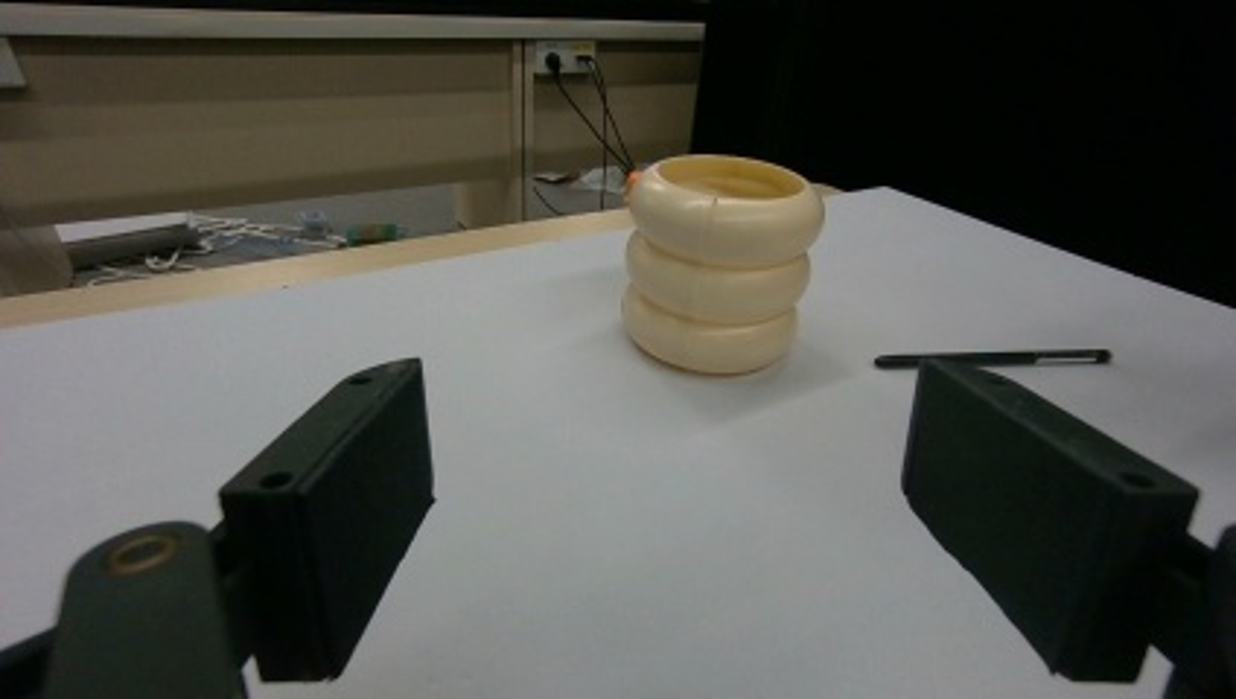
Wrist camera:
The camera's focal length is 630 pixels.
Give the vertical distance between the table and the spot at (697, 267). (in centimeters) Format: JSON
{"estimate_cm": 6.4}
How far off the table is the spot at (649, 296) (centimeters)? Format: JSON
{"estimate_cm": 4.0}
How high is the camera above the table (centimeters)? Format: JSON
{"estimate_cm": 19.1}
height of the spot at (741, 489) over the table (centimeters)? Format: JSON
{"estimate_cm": 0.0}
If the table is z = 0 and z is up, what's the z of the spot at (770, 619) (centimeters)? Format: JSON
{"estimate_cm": 0.0}
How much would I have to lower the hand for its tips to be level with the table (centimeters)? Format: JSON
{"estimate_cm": 12.7}
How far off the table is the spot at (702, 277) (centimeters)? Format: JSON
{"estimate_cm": 6.0}
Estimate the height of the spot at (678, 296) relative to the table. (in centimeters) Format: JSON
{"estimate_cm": 4.7}
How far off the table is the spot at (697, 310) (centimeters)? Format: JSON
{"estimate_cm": 4.2}
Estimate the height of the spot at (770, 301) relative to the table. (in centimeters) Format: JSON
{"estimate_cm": 4.8}
